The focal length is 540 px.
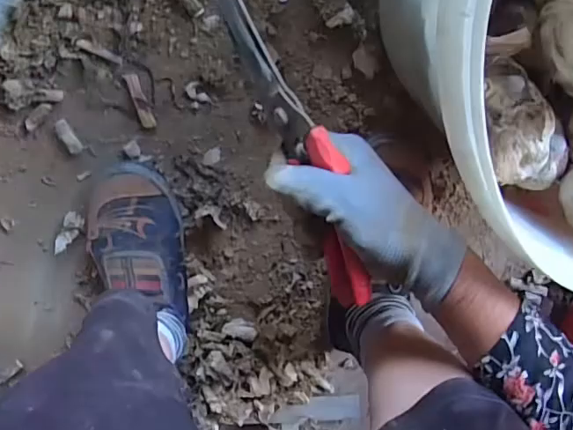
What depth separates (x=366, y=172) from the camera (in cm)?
33.3

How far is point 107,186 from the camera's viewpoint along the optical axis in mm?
459

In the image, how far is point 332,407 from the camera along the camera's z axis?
638mm

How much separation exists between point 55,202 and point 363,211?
32.7 centimetres

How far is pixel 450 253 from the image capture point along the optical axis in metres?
0.321

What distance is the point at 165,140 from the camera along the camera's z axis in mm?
484

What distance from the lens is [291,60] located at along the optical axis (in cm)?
46.0

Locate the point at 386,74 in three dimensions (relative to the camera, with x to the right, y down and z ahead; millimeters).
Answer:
(94, -123, 465)

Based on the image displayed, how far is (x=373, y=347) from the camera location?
439 millimetres

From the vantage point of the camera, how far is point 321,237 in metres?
0.367

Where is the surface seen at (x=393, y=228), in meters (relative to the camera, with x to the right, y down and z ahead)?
(0.065, 0.006, 0.323)

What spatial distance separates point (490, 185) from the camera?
0.866 ft

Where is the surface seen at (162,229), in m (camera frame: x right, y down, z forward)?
(-0.111, 0.013, 0.475)
